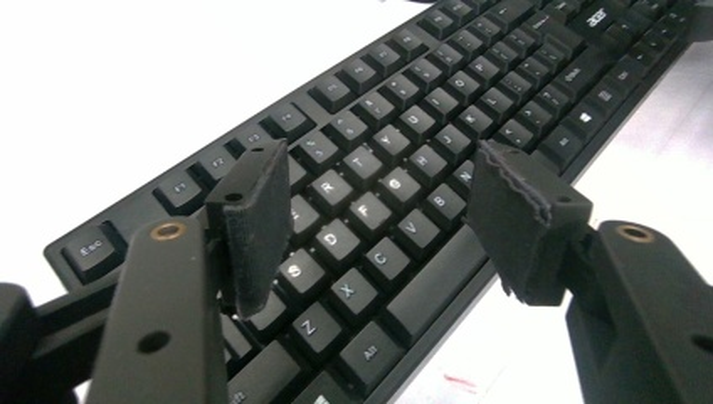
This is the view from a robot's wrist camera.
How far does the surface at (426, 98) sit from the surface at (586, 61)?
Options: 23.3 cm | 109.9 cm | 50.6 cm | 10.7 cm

10.7 cm

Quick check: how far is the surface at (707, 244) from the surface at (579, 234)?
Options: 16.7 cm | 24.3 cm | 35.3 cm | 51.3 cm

16.7 cm

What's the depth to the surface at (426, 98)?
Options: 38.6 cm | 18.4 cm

18.4 cm

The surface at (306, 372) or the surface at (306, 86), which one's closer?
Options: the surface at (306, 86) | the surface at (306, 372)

the surface at (306, 372)

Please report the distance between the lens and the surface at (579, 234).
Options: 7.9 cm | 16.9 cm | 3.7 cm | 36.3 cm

7.9 cm

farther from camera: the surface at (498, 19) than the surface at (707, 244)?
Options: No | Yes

Yes

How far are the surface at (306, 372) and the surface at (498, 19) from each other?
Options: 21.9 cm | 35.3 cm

21.9 cm

